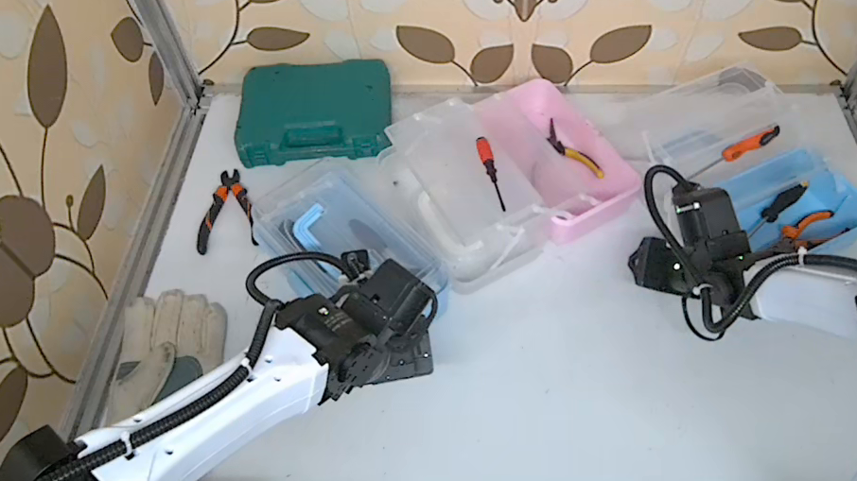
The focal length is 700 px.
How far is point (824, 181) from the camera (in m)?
1.026
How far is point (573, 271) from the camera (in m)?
1.001
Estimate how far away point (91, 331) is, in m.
0.984
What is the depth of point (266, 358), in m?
0.543
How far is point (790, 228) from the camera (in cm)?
102.7
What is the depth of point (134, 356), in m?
0.918
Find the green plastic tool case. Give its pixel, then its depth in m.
(292, 111), 1.158 m
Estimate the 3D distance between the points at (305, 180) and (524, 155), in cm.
33.3
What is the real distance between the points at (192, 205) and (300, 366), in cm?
62.2
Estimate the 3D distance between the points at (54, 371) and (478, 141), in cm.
62.8
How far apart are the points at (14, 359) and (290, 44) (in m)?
0.611
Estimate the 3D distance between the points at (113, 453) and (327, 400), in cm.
18.6
